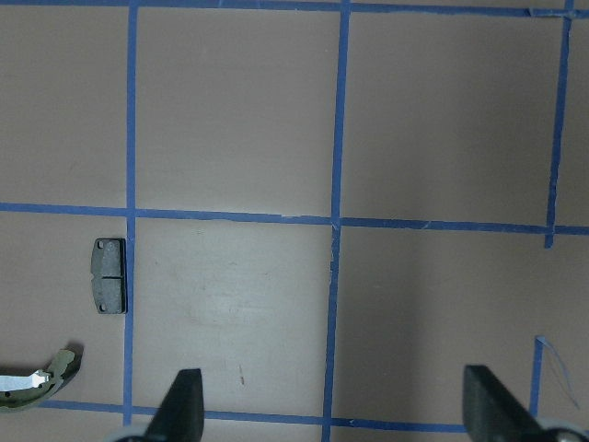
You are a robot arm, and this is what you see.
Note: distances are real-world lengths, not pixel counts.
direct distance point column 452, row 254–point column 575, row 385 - 21.1 cm.
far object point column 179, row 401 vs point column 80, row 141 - Point column 80, row 141.
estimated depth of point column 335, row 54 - 47.9 cm.
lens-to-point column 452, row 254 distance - 48.9 cm.
